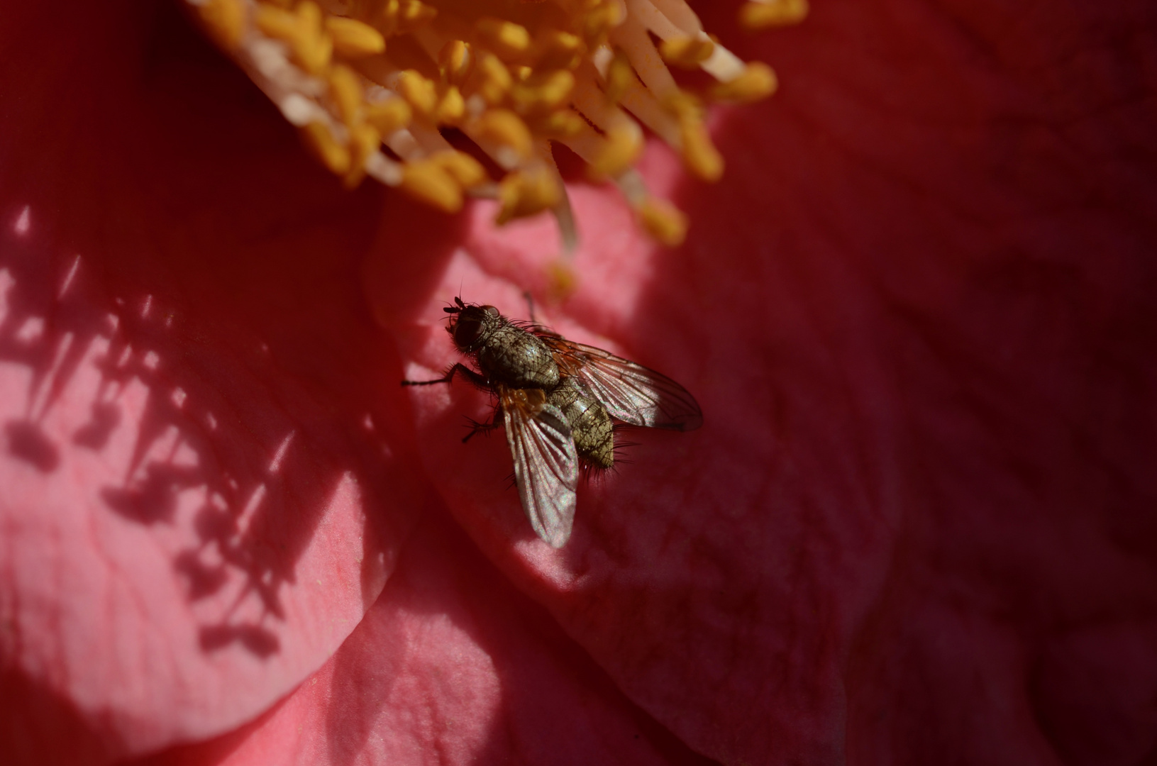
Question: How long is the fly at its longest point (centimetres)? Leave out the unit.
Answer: 1.0

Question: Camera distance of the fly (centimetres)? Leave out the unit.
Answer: 5.4

